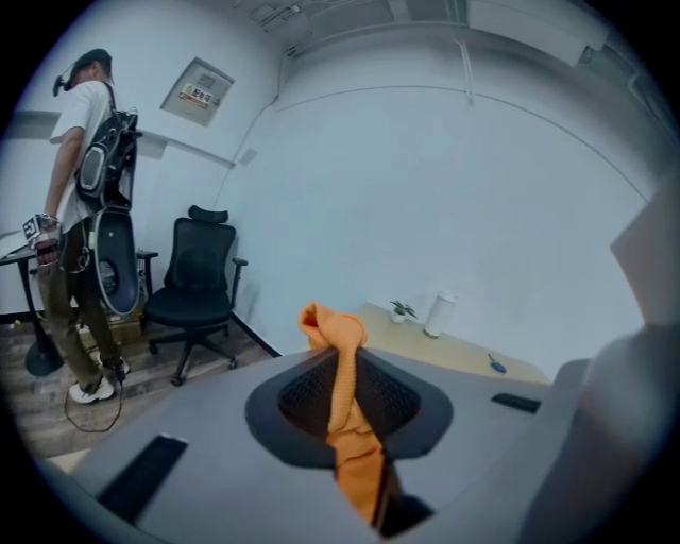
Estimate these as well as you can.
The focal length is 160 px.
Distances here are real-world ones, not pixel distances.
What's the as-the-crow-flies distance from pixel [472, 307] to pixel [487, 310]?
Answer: 7.6 cm
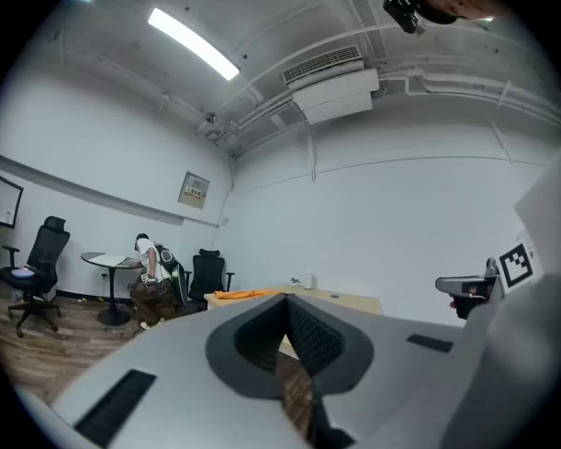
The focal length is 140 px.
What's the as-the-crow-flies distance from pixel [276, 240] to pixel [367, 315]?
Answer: 173.3 cm
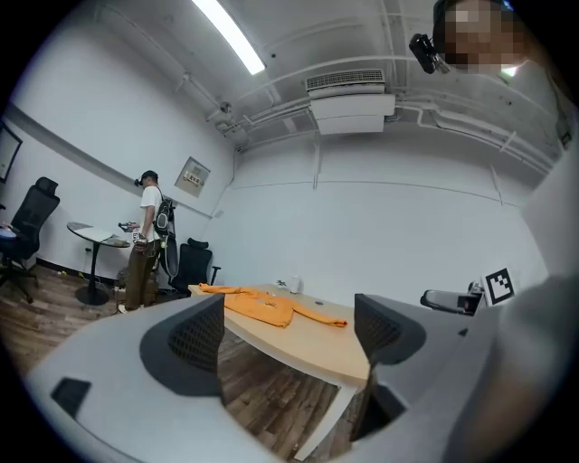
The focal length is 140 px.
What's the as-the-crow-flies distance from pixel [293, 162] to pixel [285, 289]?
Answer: 181.0 cm
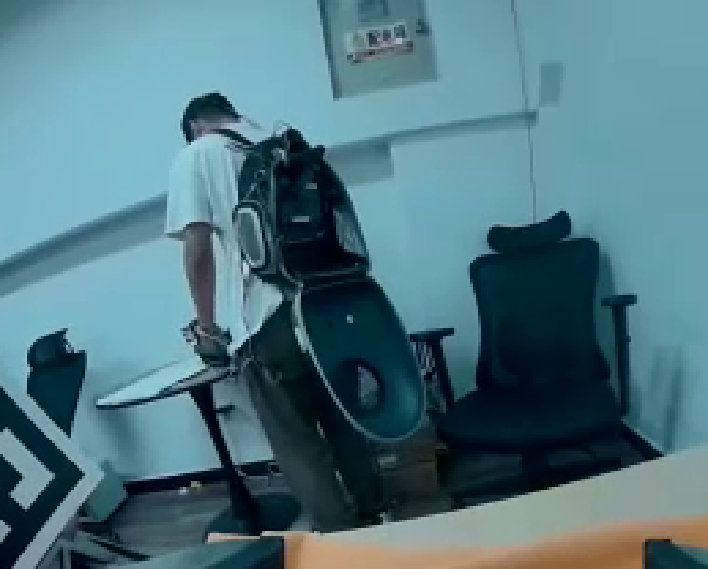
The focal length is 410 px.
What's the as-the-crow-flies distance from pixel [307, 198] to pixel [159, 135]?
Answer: 116.0 cm
